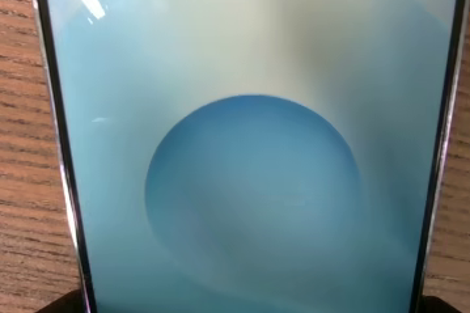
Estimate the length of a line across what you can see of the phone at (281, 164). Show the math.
Real span ≈ 6.8 cm
Endpoints: (62, 164), (441, 164)
Span in pixels = 441 - 62 = 379 px
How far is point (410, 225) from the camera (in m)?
0.08
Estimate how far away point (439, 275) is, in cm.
9.9
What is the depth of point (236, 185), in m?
0.07
